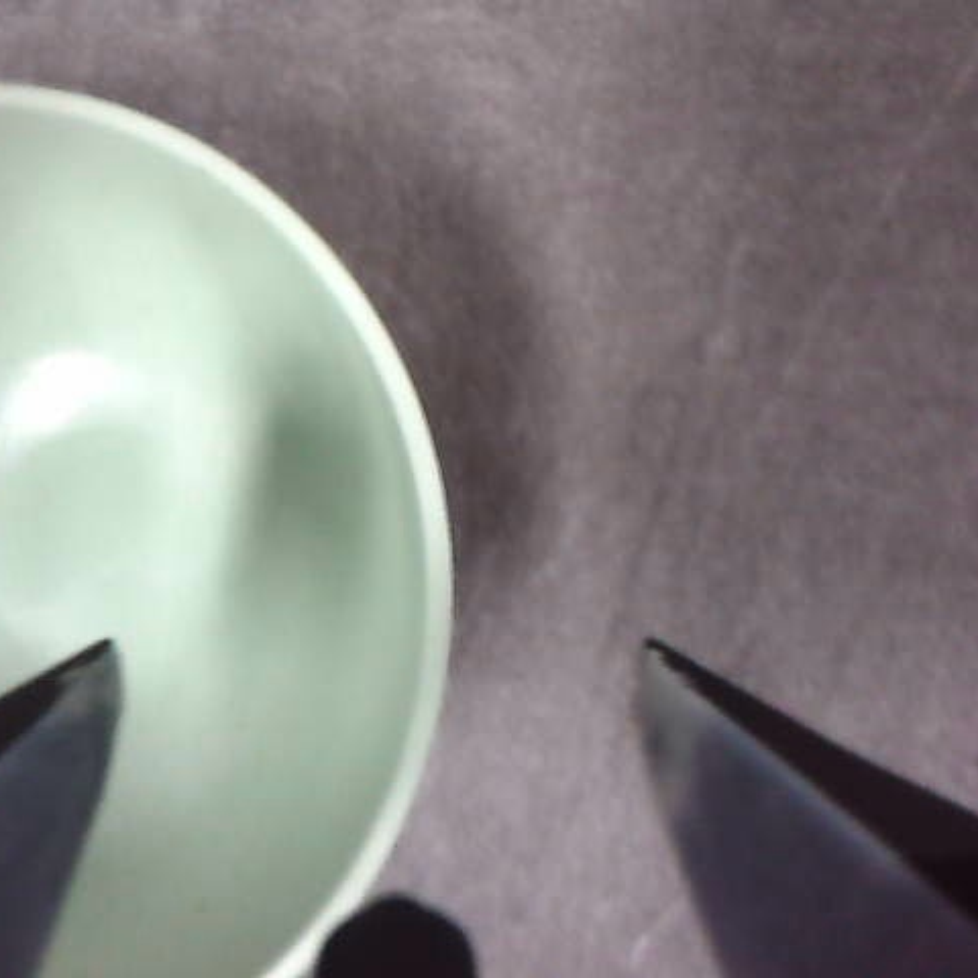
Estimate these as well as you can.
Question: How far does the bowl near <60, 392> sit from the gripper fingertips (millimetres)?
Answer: 85

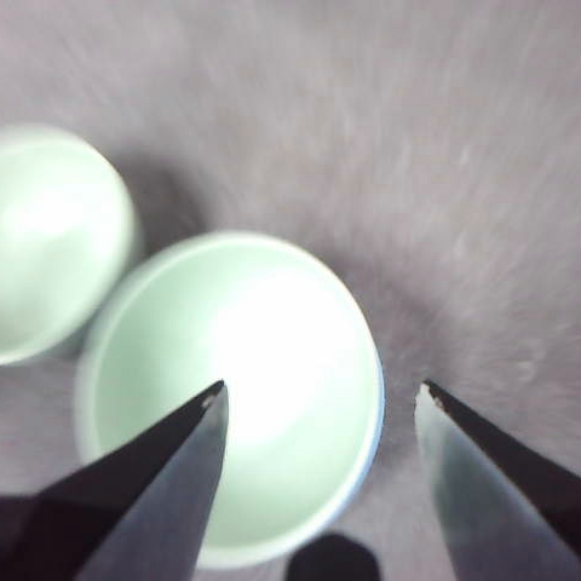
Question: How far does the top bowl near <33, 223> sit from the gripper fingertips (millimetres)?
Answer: 291

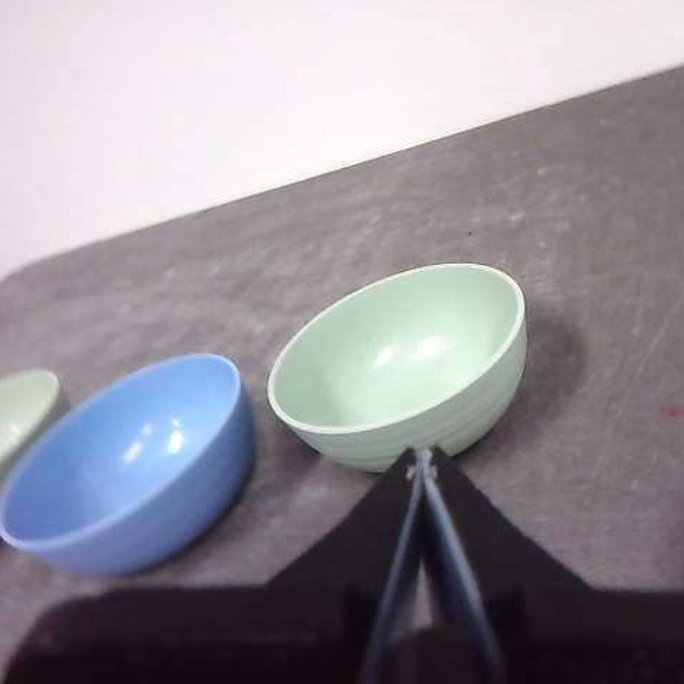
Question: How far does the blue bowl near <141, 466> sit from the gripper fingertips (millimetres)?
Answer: 315

